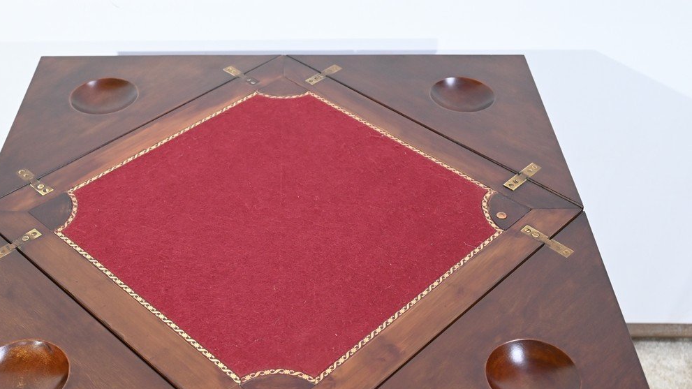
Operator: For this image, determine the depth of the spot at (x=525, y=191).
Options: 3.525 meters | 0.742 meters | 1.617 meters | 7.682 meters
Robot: 1.617 meters
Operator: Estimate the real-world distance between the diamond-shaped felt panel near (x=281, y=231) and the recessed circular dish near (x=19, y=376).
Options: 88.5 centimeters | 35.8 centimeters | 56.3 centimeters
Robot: 35.8 centimeters
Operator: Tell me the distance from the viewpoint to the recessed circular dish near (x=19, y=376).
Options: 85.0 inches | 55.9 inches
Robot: 55.9 inches
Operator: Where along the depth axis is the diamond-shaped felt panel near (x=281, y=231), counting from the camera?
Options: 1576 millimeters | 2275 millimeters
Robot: 1576 millimeters
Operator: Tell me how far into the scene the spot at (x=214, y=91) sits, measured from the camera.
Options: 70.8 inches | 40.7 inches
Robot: 70.8 inches
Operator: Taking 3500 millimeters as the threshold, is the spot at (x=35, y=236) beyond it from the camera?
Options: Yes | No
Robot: No
